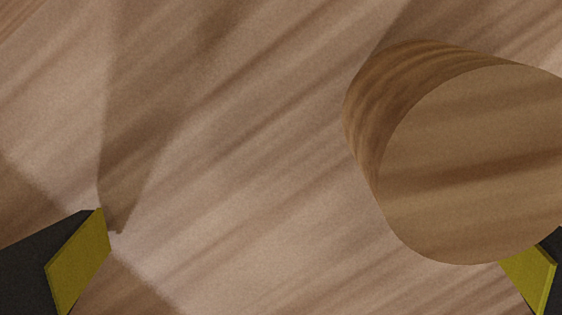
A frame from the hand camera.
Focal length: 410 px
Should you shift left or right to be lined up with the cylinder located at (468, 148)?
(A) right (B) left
(A) right
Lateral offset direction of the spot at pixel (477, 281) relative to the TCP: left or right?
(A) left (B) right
(B) right
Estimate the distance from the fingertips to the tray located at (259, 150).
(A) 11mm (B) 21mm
(B) 21mm
